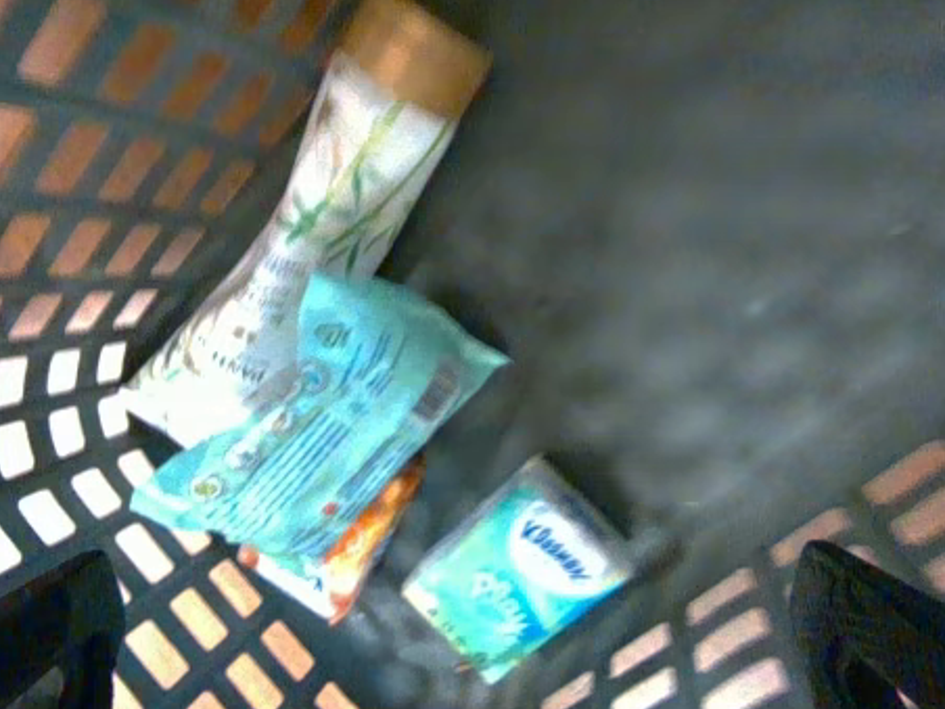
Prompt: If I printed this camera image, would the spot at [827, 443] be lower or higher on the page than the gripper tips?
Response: Higher.

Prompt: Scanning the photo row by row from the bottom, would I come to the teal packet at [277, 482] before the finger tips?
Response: No.

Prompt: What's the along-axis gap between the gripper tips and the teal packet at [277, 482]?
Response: About 5.7 inches.

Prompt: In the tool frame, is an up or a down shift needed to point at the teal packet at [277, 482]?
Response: Down.

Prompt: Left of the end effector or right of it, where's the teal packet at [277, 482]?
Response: Left.

